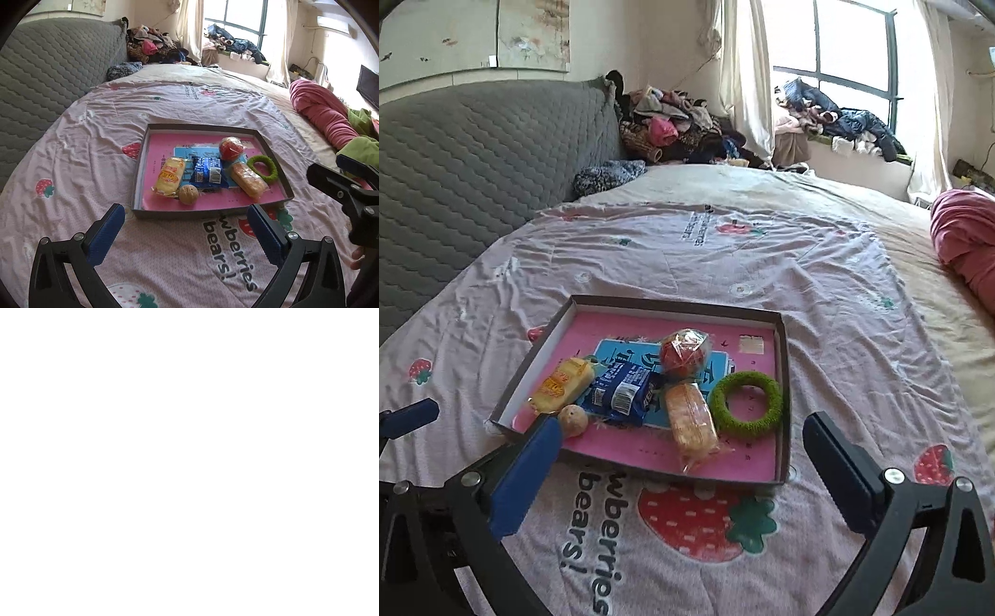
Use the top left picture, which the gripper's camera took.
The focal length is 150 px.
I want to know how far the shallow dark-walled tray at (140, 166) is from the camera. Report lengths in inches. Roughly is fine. 11
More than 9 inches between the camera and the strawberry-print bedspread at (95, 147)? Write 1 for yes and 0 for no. 1
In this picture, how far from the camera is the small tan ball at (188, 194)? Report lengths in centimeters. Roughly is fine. 24
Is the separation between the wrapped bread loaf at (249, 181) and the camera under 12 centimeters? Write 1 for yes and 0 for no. 0
